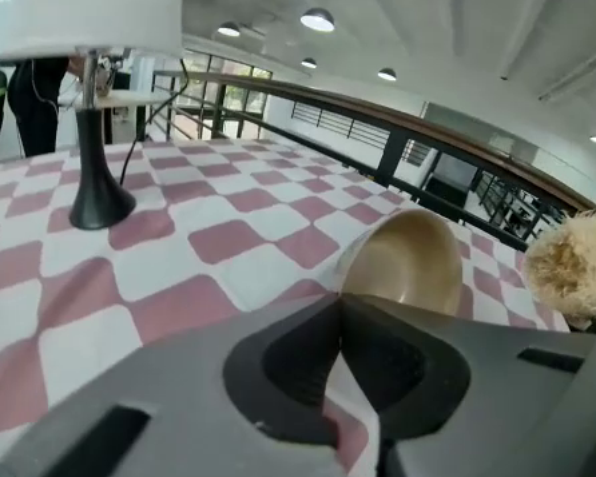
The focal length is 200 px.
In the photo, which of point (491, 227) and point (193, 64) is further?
point (193, 64)

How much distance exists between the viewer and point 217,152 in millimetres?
490

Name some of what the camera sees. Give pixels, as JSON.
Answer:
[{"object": "tan bowl", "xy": [406, 255]}, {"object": "scrubber", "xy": [588, 265]}]

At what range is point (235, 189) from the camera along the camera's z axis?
0.366 m

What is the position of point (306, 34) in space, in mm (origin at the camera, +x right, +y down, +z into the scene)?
(-33, -6481, 4500)

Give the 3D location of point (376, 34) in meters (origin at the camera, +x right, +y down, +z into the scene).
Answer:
(1.928, -5.546, 3.484)

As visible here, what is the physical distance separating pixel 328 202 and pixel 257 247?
0.201 m

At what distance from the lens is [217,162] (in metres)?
0.444

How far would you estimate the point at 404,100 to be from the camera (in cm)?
483.2

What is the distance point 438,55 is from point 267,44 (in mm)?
4955

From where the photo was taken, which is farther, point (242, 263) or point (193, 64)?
point (193, 64)

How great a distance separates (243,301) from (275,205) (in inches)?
7.68

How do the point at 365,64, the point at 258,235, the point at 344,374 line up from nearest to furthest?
the point at 344,374 < the point at 258,235 < the point at 365,64

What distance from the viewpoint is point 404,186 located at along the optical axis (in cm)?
63.1

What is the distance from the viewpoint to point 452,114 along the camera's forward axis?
428.6 centimetres

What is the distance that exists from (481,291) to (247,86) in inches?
52.33

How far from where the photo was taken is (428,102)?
446.6 cm

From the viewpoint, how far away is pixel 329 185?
1.584ft
